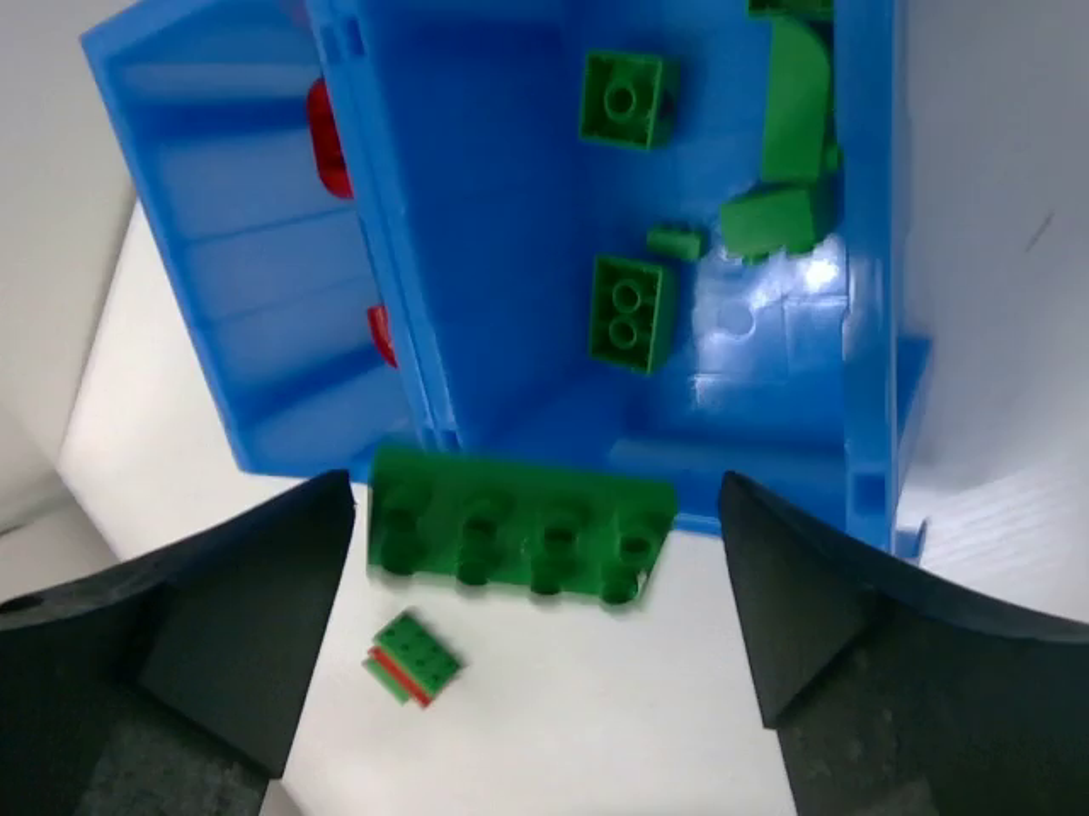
Input: width of the green brick near 633,306 in cm?
Output: 3.7
Input: Depth of the green lego near 630,89 from the viewer in cm?
Output: 24.5
Input: will need to grip the green lego near 630,89, how wide is it
[cm]
Output: 3.6
